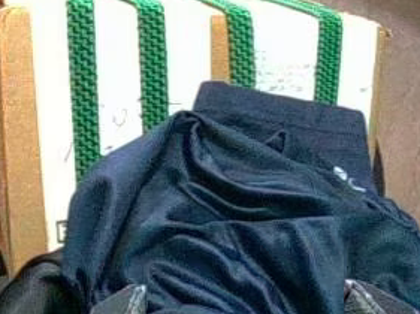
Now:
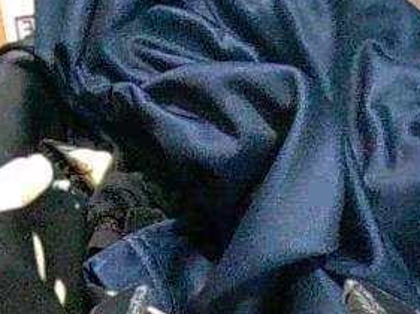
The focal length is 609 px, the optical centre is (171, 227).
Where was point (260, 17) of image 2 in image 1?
[277, 249]
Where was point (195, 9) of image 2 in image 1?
[214, 239]
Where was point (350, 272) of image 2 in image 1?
out of view
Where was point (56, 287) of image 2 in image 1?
out of view
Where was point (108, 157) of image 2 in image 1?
out of view
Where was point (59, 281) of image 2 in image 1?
out of view
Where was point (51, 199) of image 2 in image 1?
out of view
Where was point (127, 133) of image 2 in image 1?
out of view
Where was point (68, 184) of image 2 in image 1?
out of view
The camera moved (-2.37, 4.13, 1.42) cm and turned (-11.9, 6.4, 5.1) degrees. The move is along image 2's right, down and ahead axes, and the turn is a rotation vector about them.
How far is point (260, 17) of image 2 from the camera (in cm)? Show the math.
In image 1: (277, 249)
Lens distortion: small
Corrected for the turn = (277, 249) rotated by (11.9, -6.4, -5.1) degrees = (205, 115)
Parallax in y = 115 − 17 = 98 px
Pixels from centre = 115 − 227 = -112 px
Depth = (focal length × move down − pixels from centre × move ahead) ÷ parallax = (609 × 4.13 − (-112) × 1.42) ÷ 98 = (2515.17 − (-159.04)) ÷ 98 = 2674.21 ÷ 98 = 27.3 cm
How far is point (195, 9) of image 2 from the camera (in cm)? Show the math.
In image 1: (214, 239)
Lens distortion: small
Corrected for the turn = (214, 239) rotated by (11.9, -6.4, -5.1) degrees = (141, 110)
Parallax in y = 110 − 9 = 101 px
Pixels from centre = 110 − 227 = -117 px
Depth = (focal length × move down − pixels from centre × move ahead) ÷ parallax = (609 × 4.13 − (-117) × 1.42) ÷ 101 = (2515.17 − (-166.14)) ÷ 101 = 2681.31 ÷ 101 = 26.5 cm
